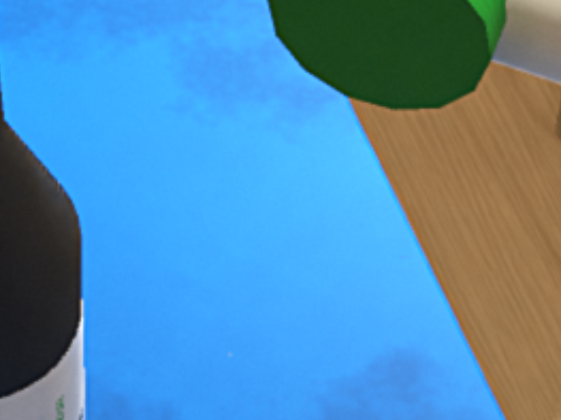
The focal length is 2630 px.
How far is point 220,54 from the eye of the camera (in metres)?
1.117

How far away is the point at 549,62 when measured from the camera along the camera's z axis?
2.748ft

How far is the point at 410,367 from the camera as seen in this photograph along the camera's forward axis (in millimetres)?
1022

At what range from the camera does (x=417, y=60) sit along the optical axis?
32.60 inches

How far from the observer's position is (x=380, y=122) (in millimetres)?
1933
